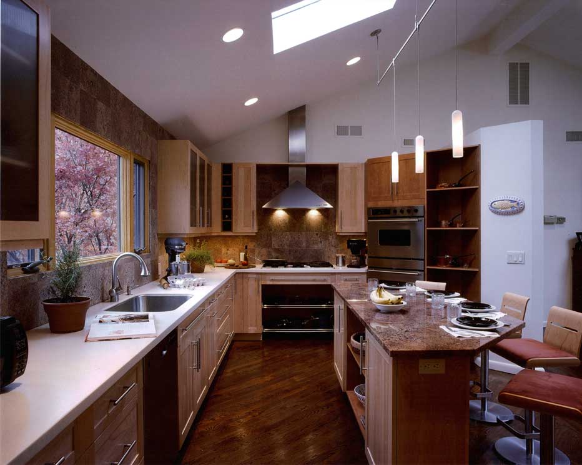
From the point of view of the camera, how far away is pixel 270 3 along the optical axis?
241 cm

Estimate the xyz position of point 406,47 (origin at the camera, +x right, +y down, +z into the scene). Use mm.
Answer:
(1508, -2403, 4531)

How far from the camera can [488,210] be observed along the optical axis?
3729mm

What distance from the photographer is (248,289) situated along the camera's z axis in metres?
4.41

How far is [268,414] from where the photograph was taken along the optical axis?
2.66 m

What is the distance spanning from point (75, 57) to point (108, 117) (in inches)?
19.1

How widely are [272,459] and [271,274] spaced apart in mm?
2448

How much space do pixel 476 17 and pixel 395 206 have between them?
8.20 feet

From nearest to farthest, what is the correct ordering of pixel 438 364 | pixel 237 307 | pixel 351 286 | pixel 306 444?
pixel 438 364
pixel 306 444
pixel 351 286
pixel 237 307

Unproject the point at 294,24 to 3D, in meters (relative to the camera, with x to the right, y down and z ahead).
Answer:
(0.03, -1.91, 3.20)

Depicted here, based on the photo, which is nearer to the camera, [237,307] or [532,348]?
[532,348]

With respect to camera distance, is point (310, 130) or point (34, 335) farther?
point (310, 130)

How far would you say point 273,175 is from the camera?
513 cm

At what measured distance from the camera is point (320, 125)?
16.8 feet

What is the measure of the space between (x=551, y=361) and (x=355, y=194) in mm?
3025

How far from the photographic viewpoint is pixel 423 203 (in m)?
4.29

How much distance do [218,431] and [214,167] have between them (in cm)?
325

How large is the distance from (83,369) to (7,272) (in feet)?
2.35

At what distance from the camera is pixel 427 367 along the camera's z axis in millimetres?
1603

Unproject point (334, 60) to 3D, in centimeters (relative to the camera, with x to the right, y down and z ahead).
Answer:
(49, -194, 393)

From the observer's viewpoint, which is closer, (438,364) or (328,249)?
(438,364)

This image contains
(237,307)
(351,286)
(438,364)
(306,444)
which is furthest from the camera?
(237,307)

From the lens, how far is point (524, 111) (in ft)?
16.5
